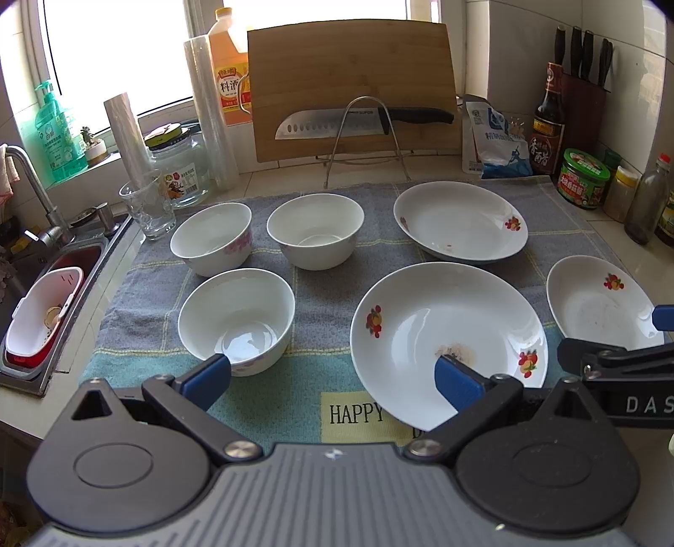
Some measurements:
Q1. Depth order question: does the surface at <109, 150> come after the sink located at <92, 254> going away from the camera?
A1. Yes

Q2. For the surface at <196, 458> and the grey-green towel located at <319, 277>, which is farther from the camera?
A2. grey-green towel located at <319, 277>

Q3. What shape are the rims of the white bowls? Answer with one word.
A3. Round

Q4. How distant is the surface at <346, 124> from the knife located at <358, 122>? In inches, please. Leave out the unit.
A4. 0.8

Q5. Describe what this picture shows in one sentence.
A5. A robot gripper faces a kitchen counter where white bowls and plates sit on a grey and teal cloth, with a sink on the left and a cutting board and knife at the back.

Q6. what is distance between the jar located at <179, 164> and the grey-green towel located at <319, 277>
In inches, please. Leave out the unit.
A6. 13.3

